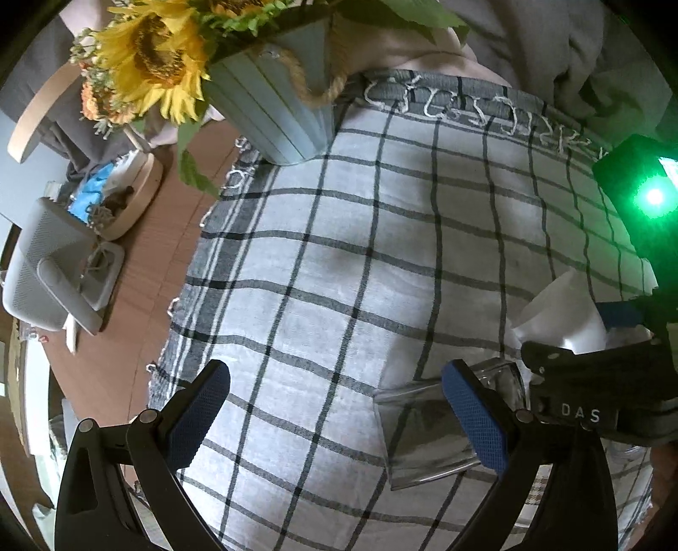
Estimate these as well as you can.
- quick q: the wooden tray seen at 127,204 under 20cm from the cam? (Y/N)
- N.
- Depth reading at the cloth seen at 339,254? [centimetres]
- 22.7cm.
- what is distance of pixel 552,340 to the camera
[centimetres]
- 12.2cm.
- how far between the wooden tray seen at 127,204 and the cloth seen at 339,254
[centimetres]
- 36.6cm.
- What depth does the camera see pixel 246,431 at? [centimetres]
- 19.1cm.
